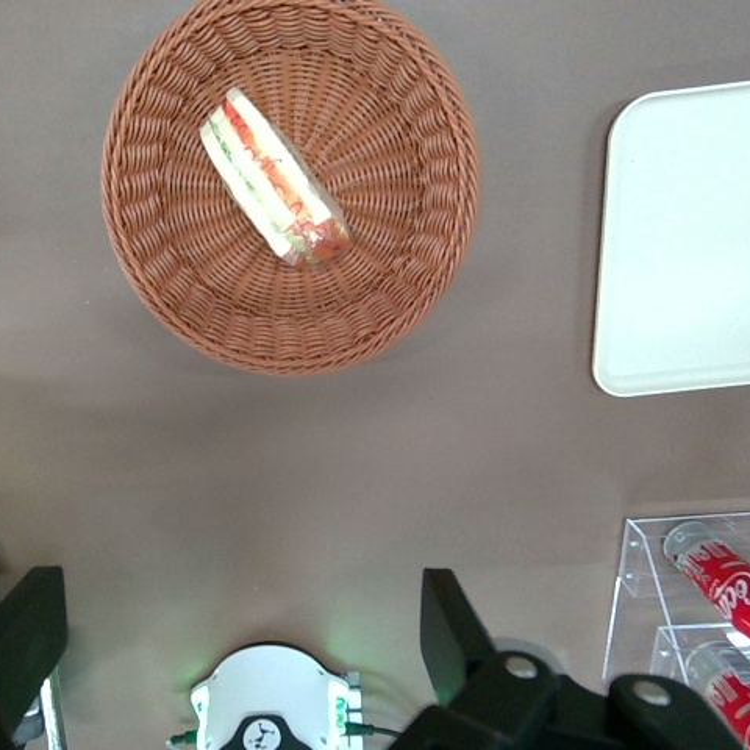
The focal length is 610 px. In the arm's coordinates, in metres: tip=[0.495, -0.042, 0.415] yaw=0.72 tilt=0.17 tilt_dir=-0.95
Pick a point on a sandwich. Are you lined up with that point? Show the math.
Sandwich: pixel (271, 175)
Spot straight below the gripper: (284, 292)
Error right in the picture ≈ -0.006 m
Error up in the picture ≈ 0.100 m
Picture right, in the arm's axes = (cos(yaw), sin(yaw)) = (cos(0.72), sin(0.72)) = (0.752, 0.659)
Picture up, in the arm's axes = (-sin(yaw), cos(yaw)) = (-0.659, 0.752)
Move = error right × picture right + error up × picture up = -0.006 × (0.752, 0.659) + 0.100 × (-0.659, 0.752) = (-0.070, 0.071) m
Goal = tip + move = (0.495, -0.042) + (-0.070, 0.071) = (0.425, 0.029) m
Length of the move = √((-0.070)² + 0.071²) = 0.100 m
Lined up (within 0.02 m)? 0.100 ≥ 0.02, so no
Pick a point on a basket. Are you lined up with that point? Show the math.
Basket: pixel (166, 252)
Spot straight below the gripper: (284, 292)
Error right in the picture ≈ -0.102 m
Error up in the picture ≈ 0.037 m
Picture right, in the arm's axes = (cos(yaw), sin(yaw)) = (cos(0.72), sin(0.72)) = (0.752, 0.659)
Picture up, in the arm's axes = (-sin(yaw), cos(yaw)) = (-0.659, 0.752)
Move = error right × picture right + error up × picture up = -0.102 × (0.752, 0.659) + 0.037 × (-0.659, 0.752) = (-0.101, -0.039) m
Goal = tip + move = (0.495, -0.042) + (-0.101, -0.039) = (0.394, -0.081) m
Length of the move = √((-0.101)² + (-0.039)²) = 0.108 m
Lined up (within 0.02 m)? 0.108 ≥ 0.02, so no
